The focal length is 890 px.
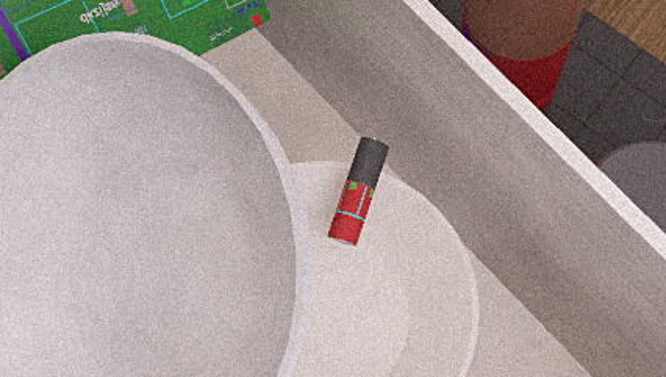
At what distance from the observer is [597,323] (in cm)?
42.4

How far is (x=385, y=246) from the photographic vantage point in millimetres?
436

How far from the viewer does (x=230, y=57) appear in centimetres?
59.3

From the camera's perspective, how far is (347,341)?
423 mm

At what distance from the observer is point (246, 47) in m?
0.594

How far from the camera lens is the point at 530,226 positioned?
408mm

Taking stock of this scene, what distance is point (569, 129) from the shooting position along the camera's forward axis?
56.0 centimetres

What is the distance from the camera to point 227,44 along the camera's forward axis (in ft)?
1.955

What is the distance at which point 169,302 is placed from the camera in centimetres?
40.3
